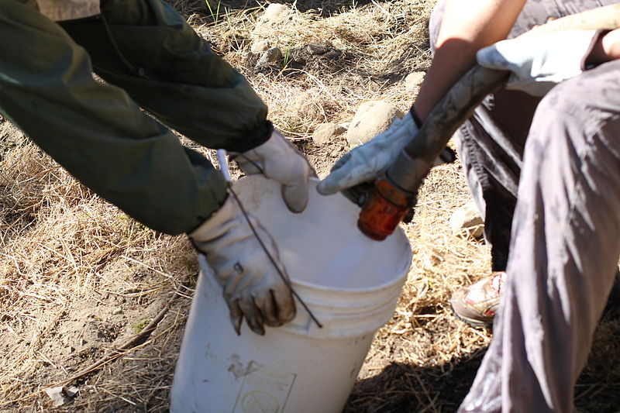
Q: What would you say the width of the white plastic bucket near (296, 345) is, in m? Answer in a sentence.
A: My estimate is 0.34 m.
